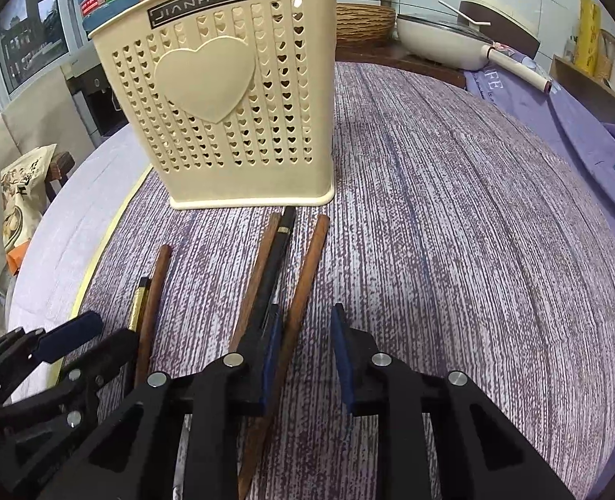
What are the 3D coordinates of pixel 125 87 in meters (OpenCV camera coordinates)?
(-0.107, -0.095, 0.098)

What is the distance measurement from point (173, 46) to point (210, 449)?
16.0 centimetres

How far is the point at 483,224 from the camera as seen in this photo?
16.0cm

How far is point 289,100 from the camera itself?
116 millimetres

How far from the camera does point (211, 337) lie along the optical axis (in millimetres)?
127

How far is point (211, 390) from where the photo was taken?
63 millimetres

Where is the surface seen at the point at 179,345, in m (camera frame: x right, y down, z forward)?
(-0.071, 0.054, 0.124)

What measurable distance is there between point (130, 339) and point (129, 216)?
0.125 metres

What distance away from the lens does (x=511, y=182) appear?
188mm

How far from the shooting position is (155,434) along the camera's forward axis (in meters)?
0.044

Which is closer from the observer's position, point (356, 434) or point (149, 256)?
point (356, 434)

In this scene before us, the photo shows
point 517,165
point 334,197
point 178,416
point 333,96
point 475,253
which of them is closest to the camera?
point 178,416

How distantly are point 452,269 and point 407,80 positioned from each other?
1.259 feet

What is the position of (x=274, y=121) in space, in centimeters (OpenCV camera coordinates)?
(-1.8, -7.1, 12.9)

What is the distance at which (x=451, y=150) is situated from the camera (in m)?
0.217

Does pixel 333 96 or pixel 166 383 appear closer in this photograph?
pixel 166 383

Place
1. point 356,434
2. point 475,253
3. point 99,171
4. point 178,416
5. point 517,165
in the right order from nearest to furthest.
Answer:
1. point 178,416
2. point 356,434
3. point 475,253
4. point 517,165
5. point 99,171

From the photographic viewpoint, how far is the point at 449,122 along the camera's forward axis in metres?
0.258

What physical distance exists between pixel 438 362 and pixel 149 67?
8.61 inches

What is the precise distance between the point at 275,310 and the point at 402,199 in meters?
0.125

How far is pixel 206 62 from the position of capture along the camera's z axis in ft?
0.309

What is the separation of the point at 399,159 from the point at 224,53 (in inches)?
6.69
